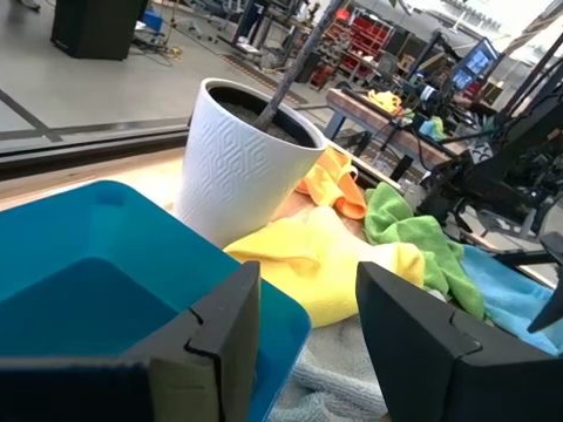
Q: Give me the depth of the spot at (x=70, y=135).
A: 2.099 m
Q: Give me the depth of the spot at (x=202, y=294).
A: 0.292 m
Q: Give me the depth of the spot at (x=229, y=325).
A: 0.067 m
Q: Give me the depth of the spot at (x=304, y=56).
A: 0.330 m
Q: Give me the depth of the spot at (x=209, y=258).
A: 0.281 m
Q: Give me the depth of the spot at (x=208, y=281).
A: 0.288 m
